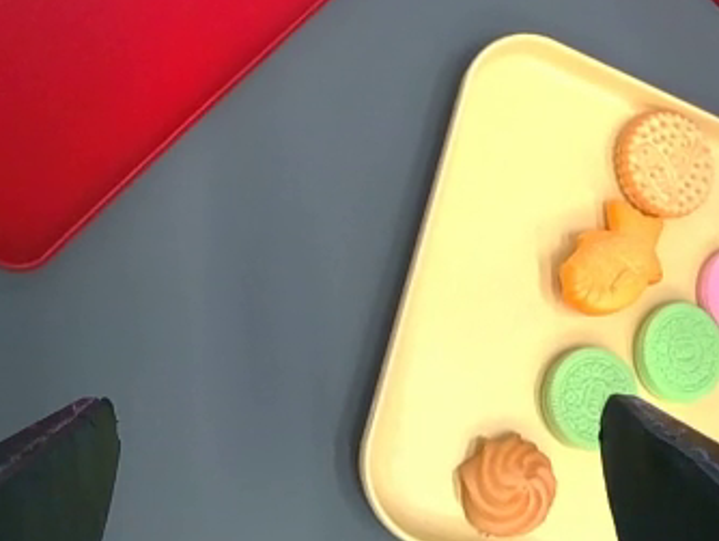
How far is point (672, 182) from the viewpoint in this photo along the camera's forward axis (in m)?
0.379

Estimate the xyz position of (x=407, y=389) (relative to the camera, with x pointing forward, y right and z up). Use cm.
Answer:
(33.8, 2.0, -4.8)

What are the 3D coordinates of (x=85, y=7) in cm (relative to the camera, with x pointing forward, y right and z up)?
(32.3, -10.4, 10.0)

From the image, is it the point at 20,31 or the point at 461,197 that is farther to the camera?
the point at 461,197

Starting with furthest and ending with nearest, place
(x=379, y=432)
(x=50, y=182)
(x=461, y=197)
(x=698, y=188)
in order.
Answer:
(x=698, y=188)
(x=461, y=197)
(x=379, y=432)
(x=50, y=182)

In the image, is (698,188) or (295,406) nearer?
(295,406)

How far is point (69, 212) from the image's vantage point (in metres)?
0.310

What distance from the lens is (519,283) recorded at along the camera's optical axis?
0.361 metres

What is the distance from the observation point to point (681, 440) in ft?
0.378

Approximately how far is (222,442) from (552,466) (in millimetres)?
136

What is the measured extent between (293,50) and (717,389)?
24.3 cm

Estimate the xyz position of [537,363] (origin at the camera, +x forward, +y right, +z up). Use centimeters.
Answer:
(35.8, 7.6, -4.0)

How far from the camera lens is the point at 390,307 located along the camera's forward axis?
344 mm

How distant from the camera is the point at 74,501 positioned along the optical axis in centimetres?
12.6

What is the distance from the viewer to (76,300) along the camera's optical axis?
30.7 cm

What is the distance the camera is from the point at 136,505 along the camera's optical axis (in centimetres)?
30.2

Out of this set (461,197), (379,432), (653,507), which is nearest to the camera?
(653,507)

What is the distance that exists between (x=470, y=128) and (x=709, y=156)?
11.6cm

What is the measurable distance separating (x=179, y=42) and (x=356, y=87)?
0.073m

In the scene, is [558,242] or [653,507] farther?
[558,242]

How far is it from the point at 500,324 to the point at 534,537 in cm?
9.0

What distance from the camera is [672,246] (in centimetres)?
38.7

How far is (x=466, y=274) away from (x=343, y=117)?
82 mm
